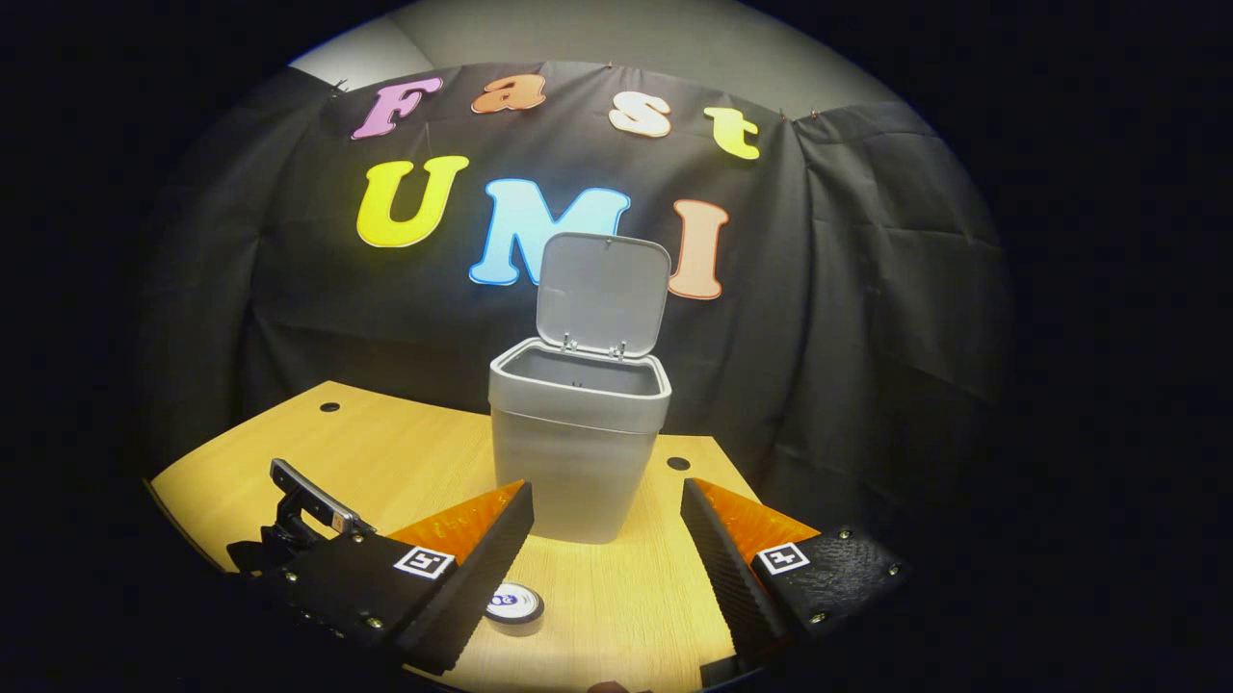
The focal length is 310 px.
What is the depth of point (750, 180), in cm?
70.5
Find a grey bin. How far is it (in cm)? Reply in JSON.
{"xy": [580, 391], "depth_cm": 29.2}
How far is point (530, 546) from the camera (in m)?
0.34
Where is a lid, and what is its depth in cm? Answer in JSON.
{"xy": [601, 270], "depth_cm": 44.1}
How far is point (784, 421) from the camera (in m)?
0.81
